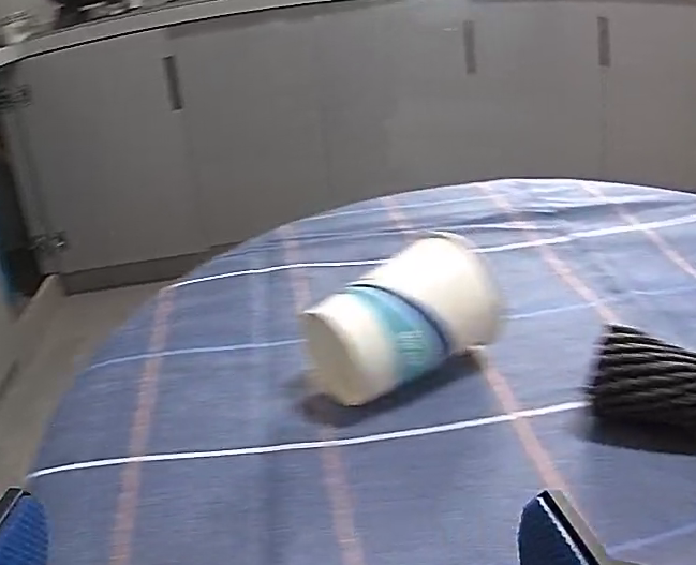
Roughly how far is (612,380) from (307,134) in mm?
1614

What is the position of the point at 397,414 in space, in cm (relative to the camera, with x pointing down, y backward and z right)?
(6.3, -31.5, 2.4)

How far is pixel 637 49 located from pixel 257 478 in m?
1.970

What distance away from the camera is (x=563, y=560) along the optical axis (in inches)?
3.56

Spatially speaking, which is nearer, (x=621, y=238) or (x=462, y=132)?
(x=621, y=238)

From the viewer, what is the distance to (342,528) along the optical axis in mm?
247

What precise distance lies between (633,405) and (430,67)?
1632 millimetres

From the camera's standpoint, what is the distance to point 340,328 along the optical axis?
30.5cm

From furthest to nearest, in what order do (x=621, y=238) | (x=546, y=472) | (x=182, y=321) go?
(x=621, y=238)
(x=182, y=321)
(x=546, y=472)

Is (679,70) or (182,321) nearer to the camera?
(182,321)

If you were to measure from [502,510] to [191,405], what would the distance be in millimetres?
163

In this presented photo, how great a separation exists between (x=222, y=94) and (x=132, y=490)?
1602mm

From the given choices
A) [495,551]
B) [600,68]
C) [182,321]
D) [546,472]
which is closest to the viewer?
[495,551]

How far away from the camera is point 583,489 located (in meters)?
0.257

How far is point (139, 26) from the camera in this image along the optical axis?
5.291 feet

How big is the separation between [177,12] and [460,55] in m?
0.779

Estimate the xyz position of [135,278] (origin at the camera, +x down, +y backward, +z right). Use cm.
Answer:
(-1.7, -191.5, -63.5)

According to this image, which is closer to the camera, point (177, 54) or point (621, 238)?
point (621, 238)

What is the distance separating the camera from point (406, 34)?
1.724m

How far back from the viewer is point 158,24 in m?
1.615

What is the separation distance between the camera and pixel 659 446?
10.76 inches

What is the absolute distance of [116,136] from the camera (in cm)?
173.0

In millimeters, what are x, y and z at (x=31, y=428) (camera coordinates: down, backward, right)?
(314, -1296, -685)
